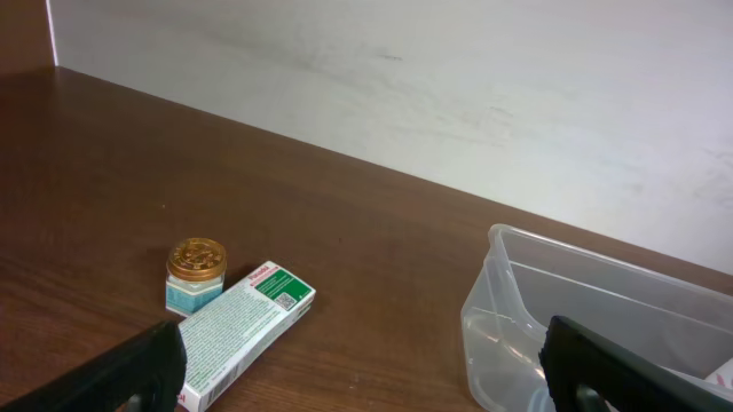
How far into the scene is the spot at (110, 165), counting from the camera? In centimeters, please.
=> Around 42.0 centimeters.
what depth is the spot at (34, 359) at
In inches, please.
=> Around 8.9 inches.
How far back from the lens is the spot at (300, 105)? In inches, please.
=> Around 24.0 inches.
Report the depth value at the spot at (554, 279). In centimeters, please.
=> Around 34.1 centimeters.
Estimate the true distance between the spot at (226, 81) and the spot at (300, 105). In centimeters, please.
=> Around 12.7 centimeters.
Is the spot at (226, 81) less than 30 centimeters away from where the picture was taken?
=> No.
